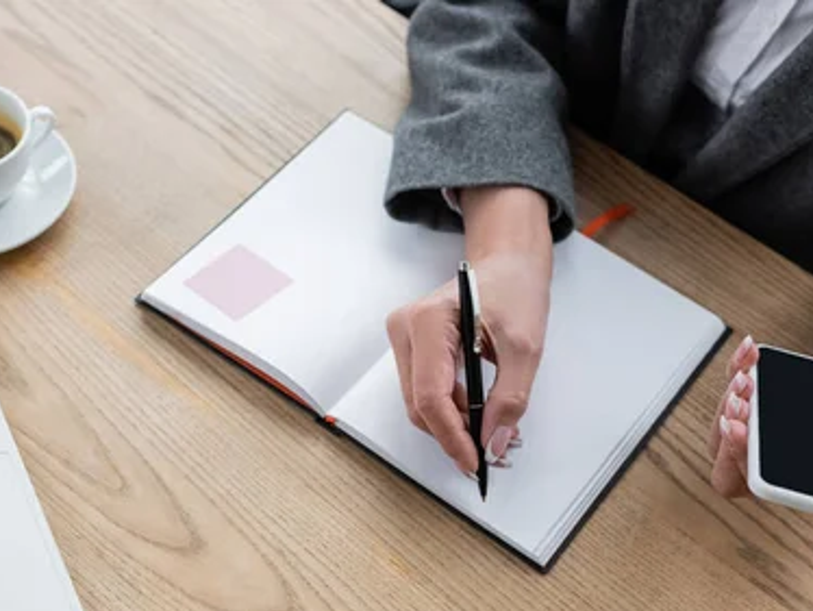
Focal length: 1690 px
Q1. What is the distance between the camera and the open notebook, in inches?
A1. The open notebook sits about 41.1 inches away.

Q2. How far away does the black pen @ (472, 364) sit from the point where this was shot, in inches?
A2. Estimated at 37.0 inches.

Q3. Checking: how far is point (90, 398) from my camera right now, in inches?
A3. Estimated at 39.1 inches.

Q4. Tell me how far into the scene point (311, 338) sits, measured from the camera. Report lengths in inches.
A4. Its depth is about 39.7 inches.

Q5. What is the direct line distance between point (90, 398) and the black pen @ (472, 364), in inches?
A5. Roughly 9.0 inches in a straight line.

